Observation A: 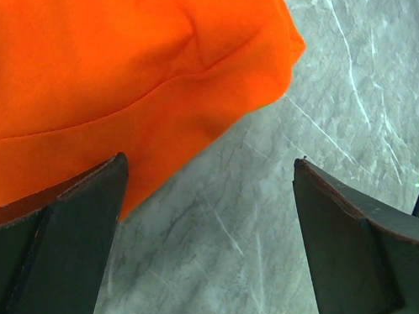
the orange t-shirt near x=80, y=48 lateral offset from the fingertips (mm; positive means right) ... -56
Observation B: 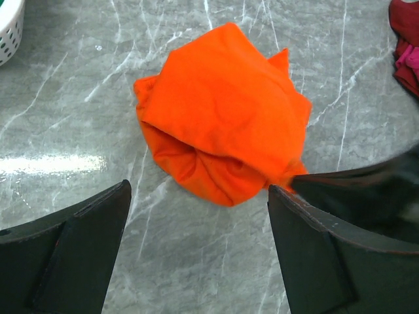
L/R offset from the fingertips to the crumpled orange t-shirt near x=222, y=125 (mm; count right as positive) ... 19
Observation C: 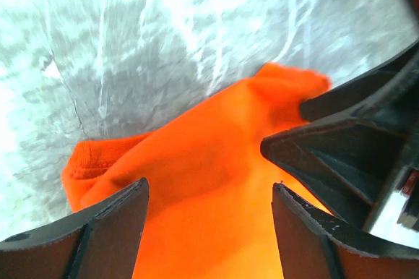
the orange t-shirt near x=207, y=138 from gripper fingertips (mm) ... 46
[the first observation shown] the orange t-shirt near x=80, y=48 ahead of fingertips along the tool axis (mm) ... 35
